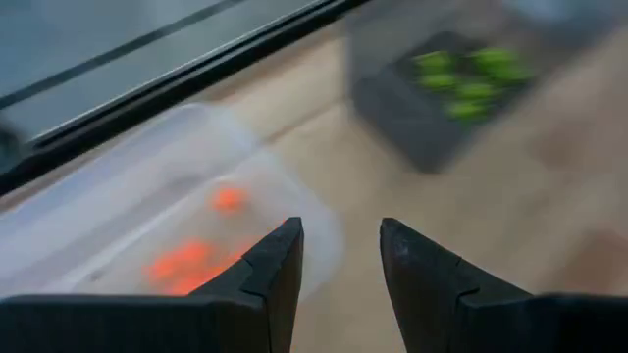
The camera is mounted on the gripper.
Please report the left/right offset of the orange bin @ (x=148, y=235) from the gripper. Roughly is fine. left 14 cm
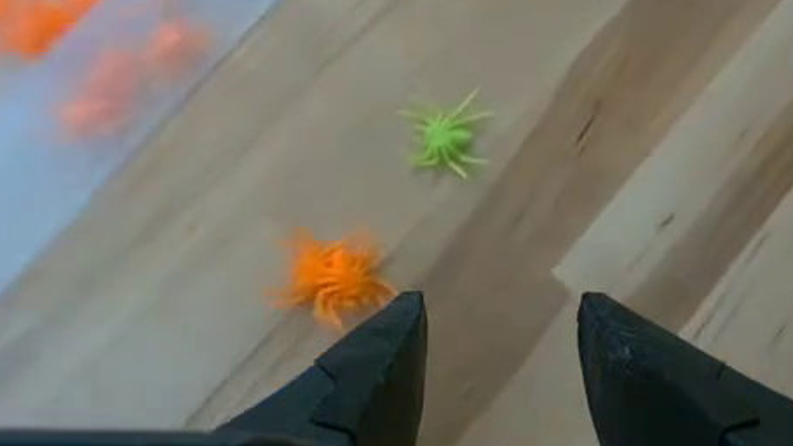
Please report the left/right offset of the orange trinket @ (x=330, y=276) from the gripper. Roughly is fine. left 5 cm
